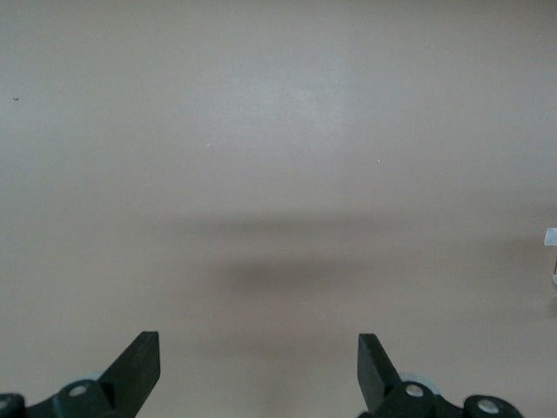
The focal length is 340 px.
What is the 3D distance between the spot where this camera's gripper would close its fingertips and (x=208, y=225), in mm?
421

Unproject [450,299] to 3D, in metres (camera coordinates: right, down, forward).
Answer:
(0.294, 0.150, 0.582)

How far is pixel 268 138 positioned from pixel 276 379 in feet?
1.413

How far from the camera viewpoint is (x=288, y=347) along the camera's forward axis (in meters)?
0.603

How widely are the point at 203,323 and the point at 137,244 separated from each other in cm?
18.0

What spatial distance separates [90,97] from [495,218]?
690 mm

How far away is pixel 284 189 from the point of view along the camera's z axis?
555 millimetres

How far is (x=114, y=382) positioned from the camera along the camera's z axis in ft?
0.374

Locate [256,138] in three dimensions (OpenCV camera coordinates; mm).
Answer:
(-40, -118, 542)

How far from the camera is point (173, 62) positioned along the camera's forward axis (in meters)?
0.523

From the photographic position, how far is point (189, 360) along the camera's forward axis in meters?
0.611

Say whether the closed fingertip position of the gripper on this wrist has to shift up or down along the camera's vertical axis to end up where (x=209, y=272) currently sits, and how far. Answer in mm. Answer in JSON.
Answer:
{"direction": "down", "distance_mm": 40}

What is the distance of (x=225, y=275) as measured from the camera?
582 mm

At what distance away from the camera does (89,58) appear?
524mm

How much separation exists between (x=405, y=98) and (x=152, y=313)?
1.829ft

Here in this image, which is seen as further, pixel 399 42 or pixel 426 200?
pixel 426 200

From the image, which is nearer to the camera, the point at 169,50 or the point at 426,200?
the point at 169,50

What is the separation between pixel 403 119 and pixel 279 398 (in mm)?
536

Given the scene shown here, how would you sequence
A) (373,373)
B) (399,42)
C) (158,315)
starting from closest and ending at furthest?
(373,373) < (399,42) < (158,315)

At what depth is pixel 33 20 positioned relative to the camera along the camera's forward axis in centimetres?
51.6

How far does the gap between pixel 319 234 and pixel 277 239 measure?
0.072 meters

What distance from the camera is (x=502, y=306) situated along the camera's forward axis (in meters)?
0.583

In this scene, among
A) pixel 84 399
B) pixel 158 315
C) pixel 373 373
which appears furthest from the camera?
pixel 158 315

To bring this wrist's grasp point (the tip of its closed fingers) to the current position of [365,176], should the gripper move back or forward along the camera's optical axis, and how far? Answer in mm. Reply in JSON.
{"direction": "forward", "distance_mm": 385}

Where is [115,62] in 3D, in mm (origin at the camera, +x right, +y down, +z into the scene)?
(-260, -236, 524)

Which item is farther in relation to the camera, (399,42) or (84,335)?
(84,335)

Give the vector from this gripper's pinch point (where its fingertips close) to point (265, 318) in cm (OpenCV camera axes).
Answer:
(-1.7, 12.4, 43.0)
